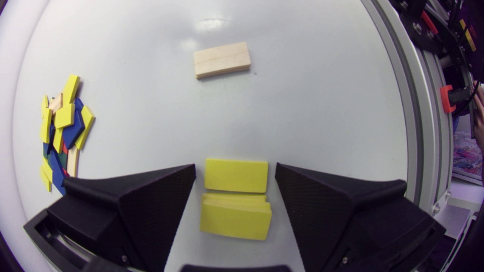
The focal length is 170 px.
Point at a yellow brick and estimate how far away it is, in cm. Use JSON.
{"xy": [236, 175], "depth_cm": 11.6}
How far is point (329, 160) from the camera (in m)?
0.113
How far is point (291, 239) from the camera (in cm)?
10.8
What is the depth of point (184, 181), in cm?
9.9
